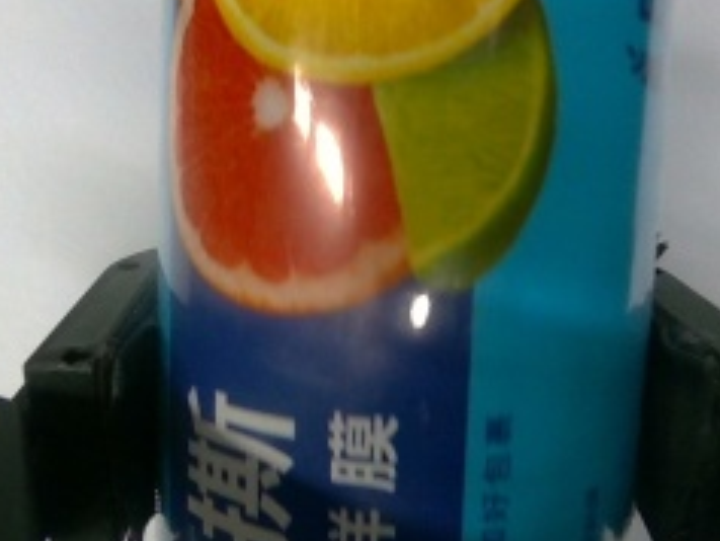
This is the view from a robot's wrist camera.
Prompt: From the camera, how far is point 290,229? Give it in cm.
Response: Around 6.7 cm.

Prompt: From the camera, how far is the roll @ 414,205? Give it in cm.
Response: Around 6.6 cm.

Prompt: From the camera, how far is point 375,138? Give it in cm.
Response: Around 6.5 cm.

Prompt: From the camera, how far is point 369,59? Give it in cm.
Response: Around 6.4 cm.

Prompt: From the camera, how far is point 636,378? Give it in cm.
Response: Around 7.8 cm.

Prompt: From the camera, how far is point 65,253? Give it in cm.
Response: Around 17.7 cm.

